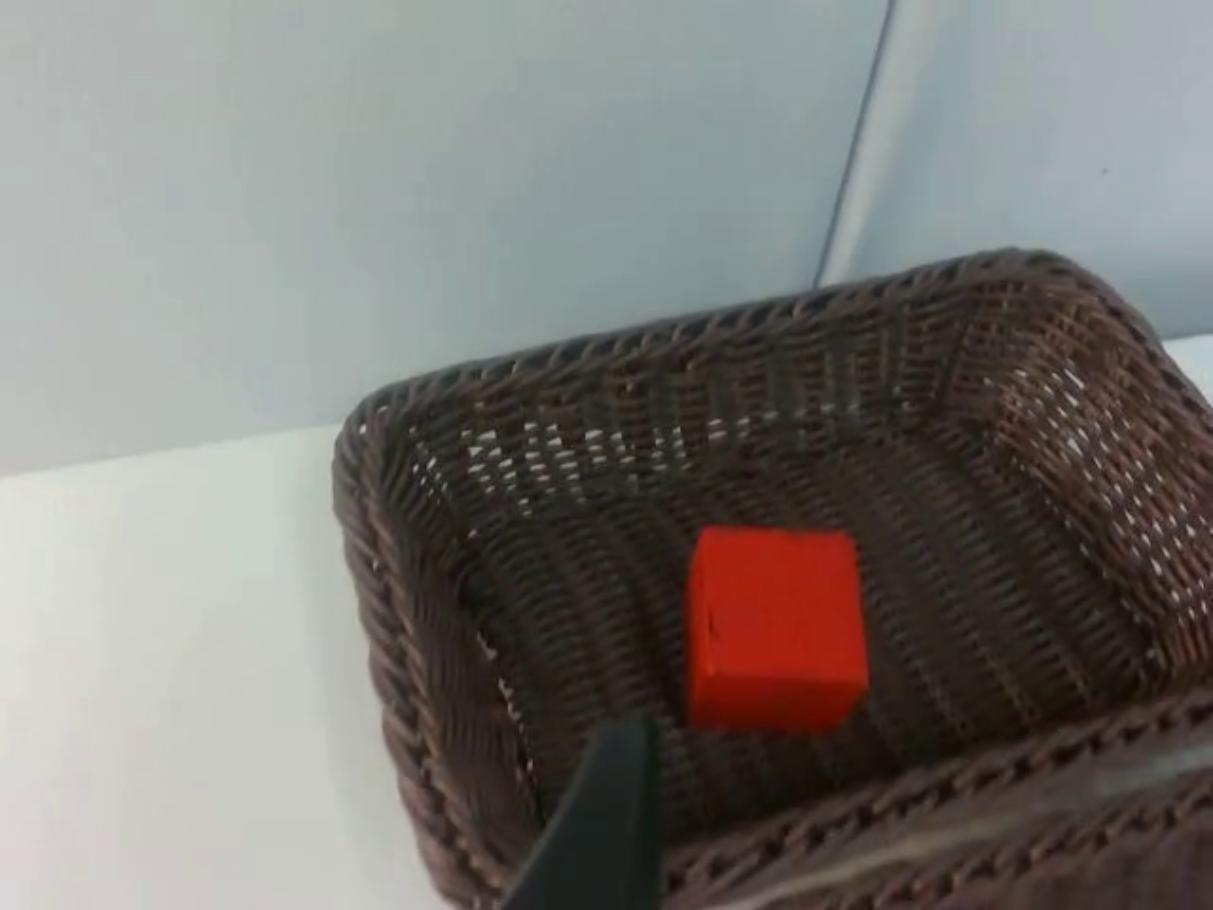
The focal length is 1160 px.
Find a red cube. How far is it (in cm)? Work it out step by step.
Position in the image: (776, 632)
Edges: (777, 529), (777, 730)
Size in pixels = 730 - 529 = 201 px
Actual size: about 6.2 cm
Distance = focal length * actual size / size in pixels = 1160 * 6.2 / 201 = 35.8 cm
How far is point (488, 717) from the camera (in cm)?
37.2
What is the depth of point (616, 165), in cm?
39.8
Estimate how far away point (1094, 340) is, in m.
0.429
